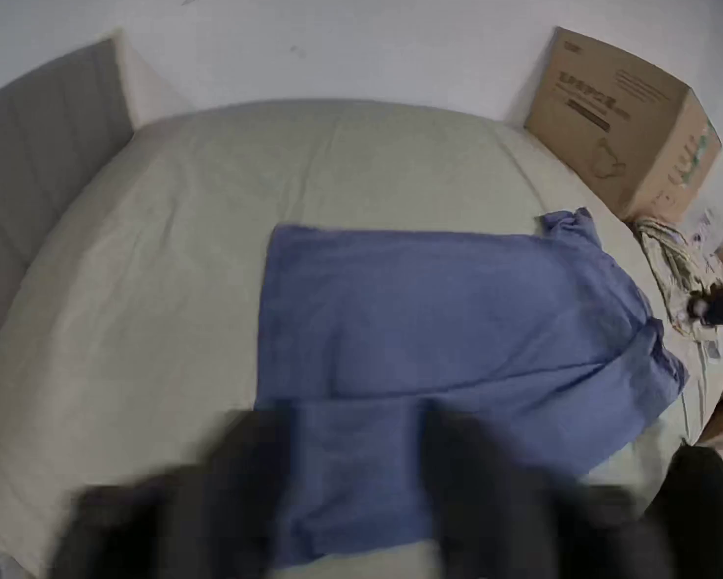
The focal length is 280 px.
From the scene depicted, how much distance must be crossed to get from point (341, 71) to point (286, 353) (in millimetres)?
888

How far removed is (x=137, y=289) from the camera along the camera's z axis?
11.28 inches

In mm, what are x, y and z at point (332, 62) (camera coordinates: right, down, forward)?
(-86, -716, 688)

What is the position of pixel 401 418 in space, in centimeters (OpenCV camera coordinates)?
(2.9, 9.1, 18.2)

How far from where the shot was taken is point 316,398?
236mm

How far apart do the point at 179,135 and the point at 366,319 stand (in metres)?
0.728

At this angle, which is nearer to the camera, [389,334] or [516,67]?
[389,334]

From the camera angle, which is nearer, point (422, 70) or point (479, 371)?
point (479, 371)

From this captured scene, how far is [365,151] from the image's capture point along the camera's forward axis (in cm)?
54.0

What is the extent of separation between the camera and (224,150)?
1.686ft

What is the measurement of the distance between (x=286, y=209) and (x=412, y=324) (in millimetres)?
261

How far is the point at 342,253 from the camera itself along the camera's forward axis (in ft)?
1.153

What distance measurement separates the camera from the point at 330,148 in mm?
534

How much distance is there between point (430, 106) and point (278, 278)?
0.901m

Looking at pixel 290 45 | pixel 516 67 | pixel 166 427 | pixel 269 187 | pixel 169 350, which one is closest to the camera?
pixel 166 427

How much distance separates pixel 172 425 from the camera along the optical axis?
0.204 m

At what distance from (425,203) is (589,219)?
36.0 cm

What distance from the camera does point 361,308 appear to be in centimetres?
30.4

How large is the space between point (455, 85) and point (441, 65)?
0.309 feet

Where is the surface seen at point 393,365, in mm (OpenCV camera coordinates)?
(27, 64, 228)

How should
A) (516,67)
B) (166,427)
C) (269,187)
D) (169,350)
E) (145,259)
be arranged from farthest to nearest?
(516,67)
(269,187)
(145,259)
(169,350)
(166,427)

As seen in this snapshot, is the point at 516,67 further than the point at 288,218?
Yes

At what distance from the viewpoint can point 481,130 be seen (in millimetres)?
762
